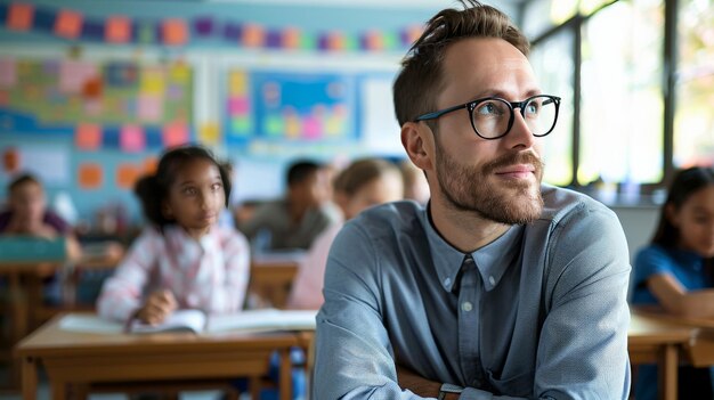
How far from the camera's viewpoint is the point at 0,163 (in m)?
5.86

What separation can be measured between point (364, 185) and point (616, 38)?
8.49 feet

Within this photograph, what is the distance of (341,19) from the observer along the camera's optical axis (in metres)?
6.44

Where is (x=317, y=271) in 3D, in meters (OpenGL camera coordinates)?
(-0.14, -0.25, -2.50)

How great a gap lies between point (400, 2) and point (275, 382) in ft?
15.8

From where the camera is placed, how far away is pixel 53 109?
5914 mm

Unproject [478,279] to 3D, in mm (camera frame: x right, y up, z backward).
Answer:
(217, -143, -1278)

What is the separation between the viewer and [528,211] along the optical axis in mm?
1181

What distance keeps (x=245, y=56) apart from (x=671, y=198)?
4.61m

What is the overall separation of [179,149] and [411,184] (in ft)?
7.54

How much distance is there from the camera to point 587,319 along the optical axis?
3.79 feet

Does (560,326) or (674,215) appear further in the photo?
(674,215)

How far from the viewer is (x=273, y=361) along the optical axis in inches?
84.4

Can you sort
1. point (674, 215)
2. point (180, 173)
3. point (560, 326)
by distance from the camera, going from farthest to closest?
point (674, 215)
point (180, 173)
point (560, 326)

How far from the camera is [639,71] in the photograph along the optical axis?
4.16 metres

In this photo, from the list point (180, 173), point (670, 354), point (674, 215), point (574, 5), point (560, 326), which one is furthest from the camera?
point (574, 5)

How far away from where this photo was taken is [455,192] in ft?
4.12

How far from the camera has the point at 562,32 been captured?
534 centimetres

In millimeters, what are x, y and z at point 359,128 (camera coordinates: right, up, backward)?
(26, 651, -6473)

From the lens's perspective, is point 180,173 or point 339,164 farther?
point 339,164

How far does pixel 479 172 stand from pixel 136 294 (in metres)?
1.25

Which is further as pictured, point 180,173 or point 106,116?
point 106,116

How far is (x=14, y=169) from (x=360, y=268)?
211 inches
